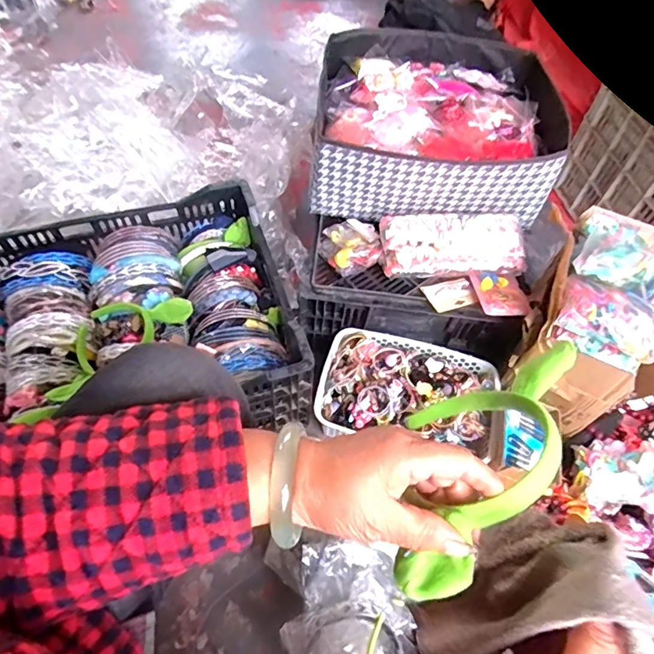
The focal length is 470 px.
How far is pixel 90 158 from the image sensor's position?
2.836 feet

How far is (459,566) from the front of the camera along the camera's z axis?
0.274 meters

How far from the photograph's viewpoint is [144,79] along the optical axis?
3.249ft

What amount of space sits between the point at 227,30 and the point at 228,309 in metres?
1.251

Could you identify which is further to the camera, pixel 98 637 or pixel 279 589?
pixel 279 589

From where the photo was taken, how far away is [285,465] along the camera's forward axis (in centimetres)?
28.8

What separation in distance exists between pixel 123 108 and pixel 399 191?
1.677 ft

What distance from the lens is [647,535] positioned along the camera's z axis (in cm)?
74.8

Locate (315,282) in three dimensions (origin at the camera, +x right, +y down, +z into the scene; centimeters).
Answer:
(-1.9, -7.6, 80.3)

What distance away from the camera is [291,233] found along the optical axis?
1.077 metres

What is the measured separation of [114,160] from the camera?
896mm

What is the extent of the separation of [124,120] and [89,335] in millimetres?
403

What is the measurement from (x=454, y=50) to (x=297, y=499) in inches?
37.32

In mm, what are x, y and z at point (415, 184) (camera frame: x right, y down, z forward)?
(141, -228, 752)

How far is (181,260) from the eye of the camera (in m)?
0.830

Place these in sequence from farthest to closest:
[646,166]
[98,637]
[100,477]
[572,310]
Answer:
[646,166]
[572,310]
[98,637]
[100,477]

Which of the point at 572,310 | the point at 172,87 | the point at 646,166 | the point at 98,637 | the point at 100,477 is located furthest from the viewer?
the point at 172,87

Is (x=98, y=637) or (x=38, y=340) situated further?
(x=38, y=340)

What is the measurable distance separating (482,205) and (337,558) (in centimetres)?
60.0

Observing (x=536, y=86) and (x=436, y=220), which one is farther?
(x=536, y=86)

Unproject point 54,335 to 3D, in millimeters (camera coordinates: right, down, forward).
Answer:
(-416, 13, 721)

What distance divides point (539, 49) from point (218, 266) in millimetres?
1491

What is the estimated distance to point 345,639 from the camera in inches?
23.91
